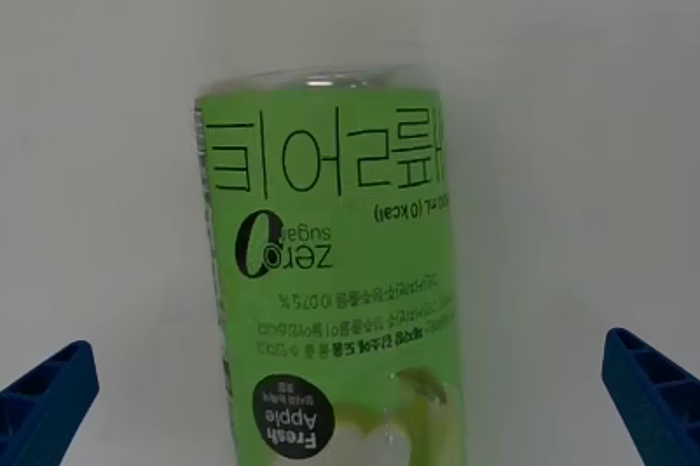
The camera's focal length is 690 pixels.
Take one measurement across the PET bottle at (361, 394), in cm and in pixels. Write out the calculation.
Real span ≈ 5.9 cm
Edges: (230, 407), (461, 385)
Apparent span = √((461 - 230)² + (407 - 385)²) = 232 px
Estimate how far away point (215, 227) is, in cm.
16.5
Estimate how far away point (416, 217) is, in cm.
15.9
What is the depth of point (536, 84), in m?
0.188
